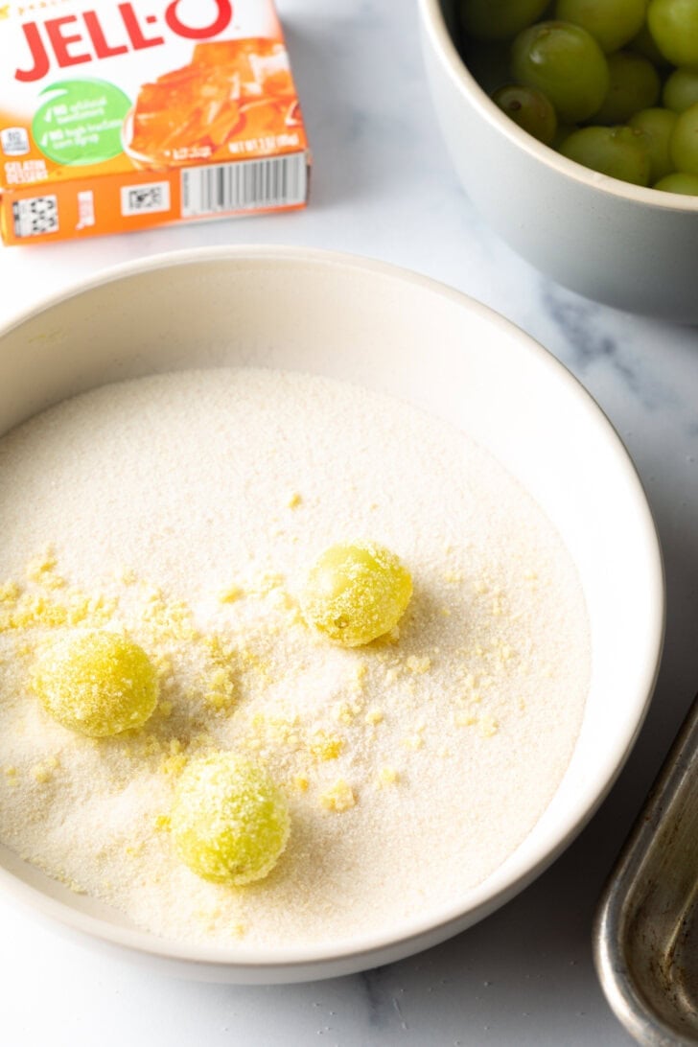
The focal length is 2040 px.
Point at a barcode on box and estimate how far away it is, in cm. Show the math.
Location: (244, 185)
Opposite edges: (182, 195), (307, 176)
Span in pixels = sqrt((307 - 182)^2 + (195 - 176)^2) = 126 px
Physical span ≈ 3.3 cm
Depth = focal length * physical span / span in pixels = 2040 * 3.3 / 126 = 53.4 cm
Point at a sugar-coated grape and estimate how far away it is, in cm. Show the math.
Location: (229, 820)
Opposite edges: (209, 755), (247, 883)
Span in pixels = sqrt((247 - 209)^2 + (883 - 755)^2) = 134 px
Physical span ≈ 2.8 cm
Depth = focal length * physical span / span in pixels = 2040 * 2.8 / 134 = 42.6 cm
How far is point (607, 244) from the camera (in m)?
0.483
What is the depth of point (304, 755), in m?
0.446
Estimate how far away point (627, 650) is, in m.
0.449
